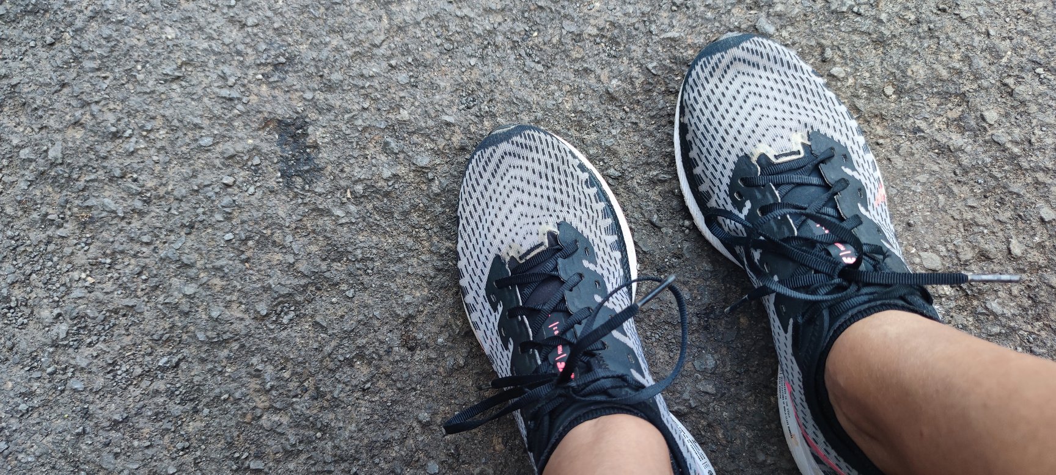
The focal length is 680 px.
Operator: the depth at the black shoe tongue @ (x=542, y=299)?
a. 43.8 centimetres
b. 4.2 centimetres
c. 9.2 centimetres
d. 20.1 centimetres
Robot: a
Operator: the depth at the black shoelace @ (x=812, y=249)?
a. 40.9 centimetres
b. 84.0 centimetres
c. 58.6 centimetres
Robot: a
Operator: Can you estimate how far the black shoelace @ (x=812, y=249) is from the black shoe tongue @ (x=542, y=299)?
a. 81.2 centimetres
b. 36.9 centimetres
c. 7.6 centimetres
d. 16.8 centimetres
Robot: d
